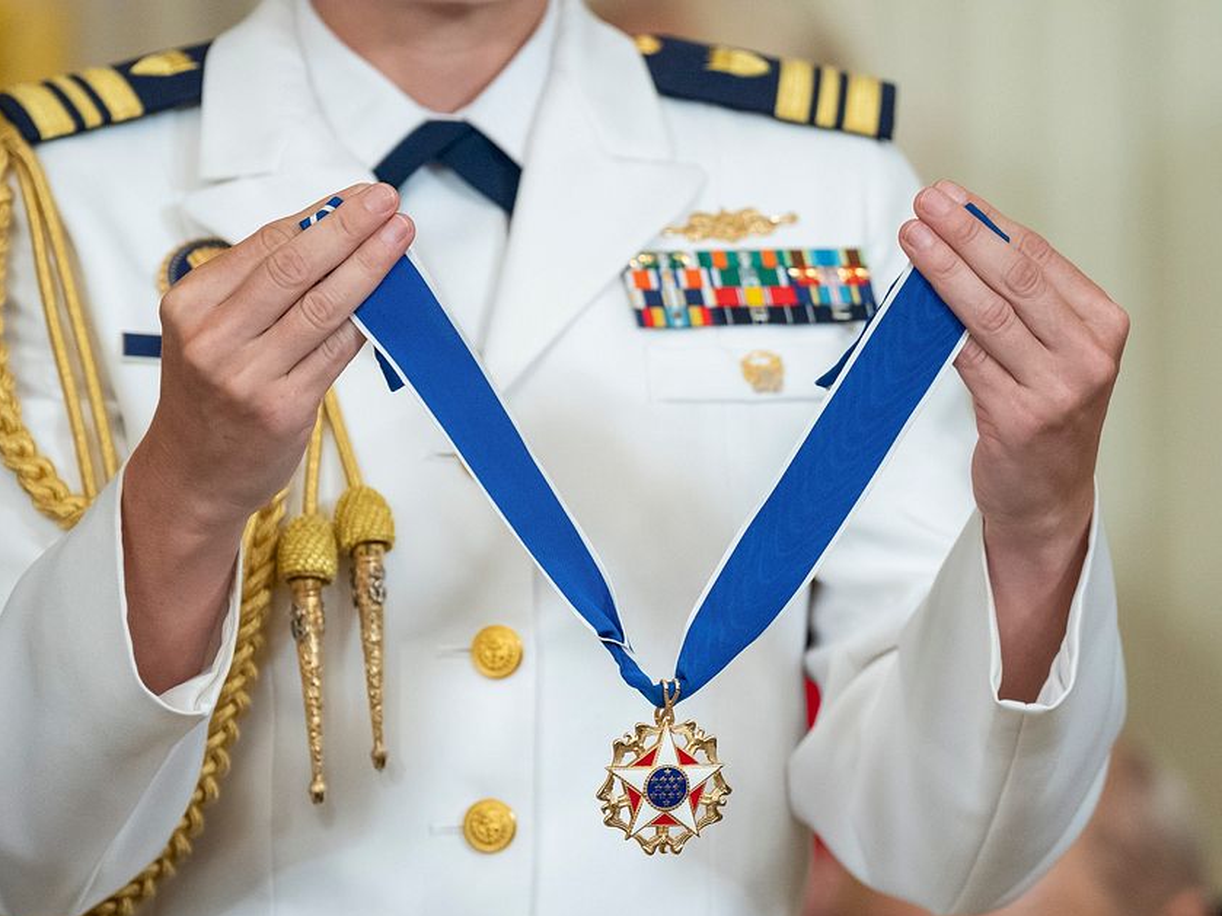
What's the camera depth reading for the gold aiguillette cord at (306, 597)? I need it in metres. Digits only. 1.24
Tell me how far into the scene the gold braid loop at (19, 444) sits, measured from the camera. I need it in metres. Digits only. 1.27
If I'm looking through this camera, how far away is the spot at pixel (15, 203)? I need it in metres. Digits only. 1.35
Depth estimate for the uniform sleeve at (32, 663), please. I need it in metres. Digits only. 1.20
